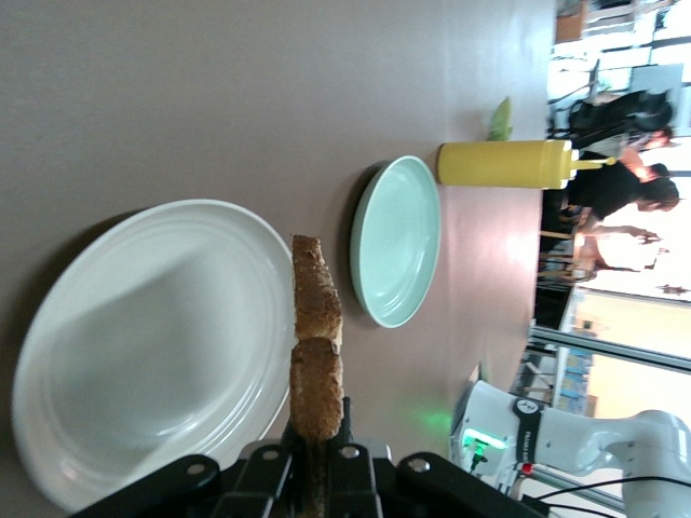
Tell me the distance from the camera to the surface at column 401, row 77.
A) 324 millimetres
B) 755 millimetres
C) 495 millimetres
C
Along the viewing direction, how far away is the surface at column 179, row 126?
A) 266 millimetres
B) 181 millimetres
A
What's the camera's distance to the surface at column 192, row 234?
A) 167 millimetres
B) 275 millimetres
B
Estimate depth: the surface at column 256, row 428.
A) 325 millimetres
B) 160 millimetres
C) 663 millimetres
A
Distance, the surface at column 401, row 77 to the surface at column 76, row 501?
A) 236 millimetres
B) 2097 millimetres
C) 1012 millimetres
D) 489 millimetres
D
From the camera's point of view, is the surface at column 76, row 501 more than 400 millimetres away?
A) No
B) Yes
A
